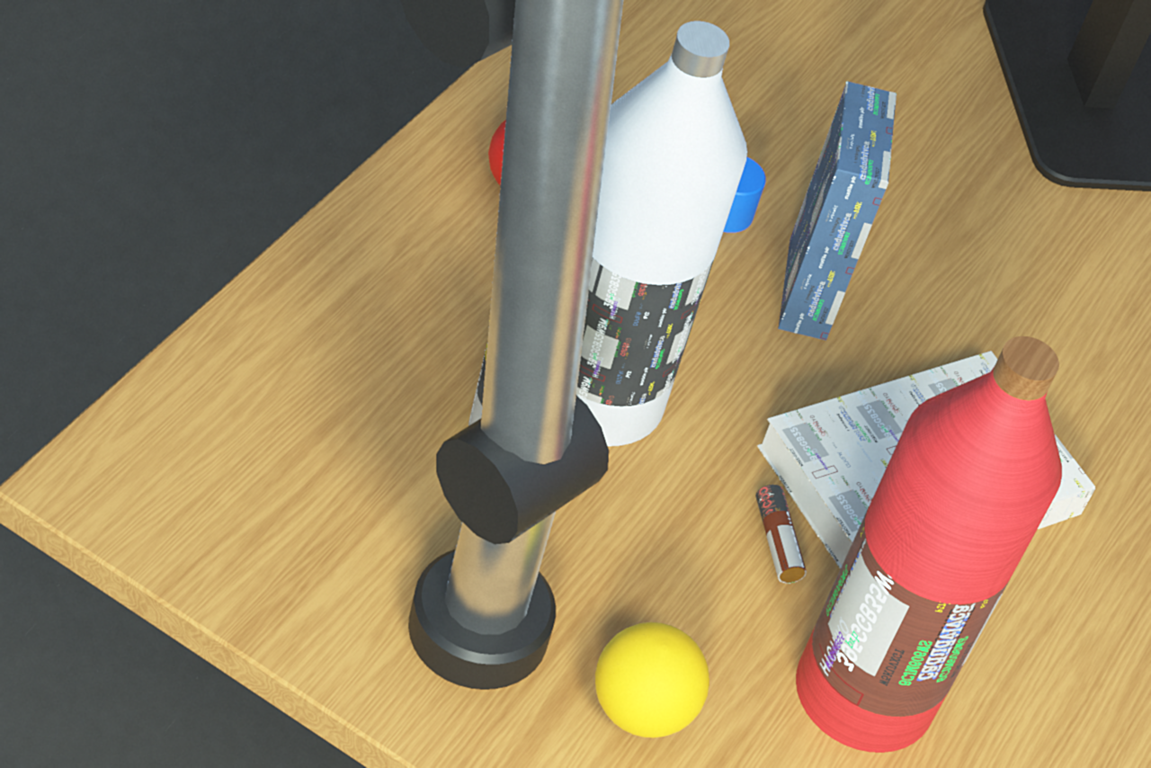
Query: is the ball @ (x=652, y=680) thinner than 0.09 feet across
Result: Nope
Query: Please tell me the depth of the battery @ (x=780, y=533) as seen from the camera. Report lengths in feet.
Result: Approximately 4.8 feet
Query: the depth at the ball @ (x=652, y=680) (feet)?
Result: Approximately 4.3 feet
